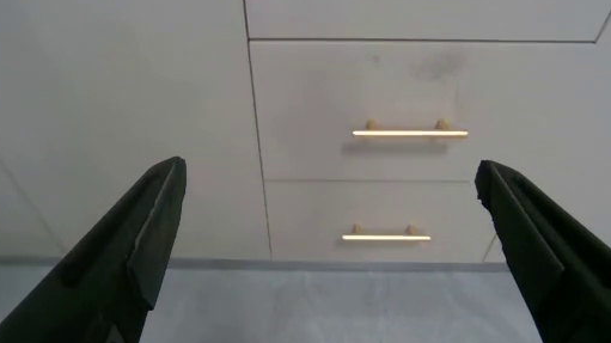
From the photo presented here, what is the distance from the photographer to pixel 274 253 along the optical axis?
0.714 m

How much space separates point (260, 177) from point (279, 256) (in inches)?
7.78

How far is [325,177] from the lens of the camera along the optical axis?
588 mm

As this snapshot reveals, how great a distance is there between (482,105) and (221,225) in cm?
44.0

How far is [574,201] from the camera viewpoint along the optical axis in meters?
0.629

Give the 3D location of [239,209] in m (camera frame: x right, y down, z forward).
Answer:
(-0.107, 0.063, 0.637)

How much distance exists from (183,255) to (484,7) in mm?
615

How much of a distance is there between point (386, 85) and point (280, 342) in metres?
0.505

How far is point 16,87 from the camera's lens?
491mm

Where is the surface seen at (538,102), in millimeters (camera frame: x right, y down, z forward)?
(301, -90, 504)

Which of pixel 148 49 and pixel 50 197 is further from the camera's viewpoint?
pixel 50 197

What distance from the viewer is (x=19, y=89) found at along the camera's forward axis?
493 mm

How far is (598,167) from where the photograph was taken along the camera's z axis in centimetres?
58.3

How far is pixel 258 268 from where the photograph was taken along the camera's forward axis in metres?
0.823

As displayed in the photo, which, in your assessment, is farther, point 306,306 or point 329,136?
point 306,306

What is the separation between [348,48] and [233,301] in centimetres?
54.9

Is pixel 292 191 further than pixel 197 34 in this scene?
Yes

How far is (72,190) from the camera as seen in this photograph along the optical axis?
2.011ft

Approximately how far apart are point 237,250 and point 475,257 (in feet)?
1.451

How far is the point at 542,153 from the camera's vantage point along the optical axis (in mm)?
561

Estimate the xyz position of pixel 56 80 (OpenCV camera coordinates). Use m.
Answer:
(-0.308, -0.113, 0.484)
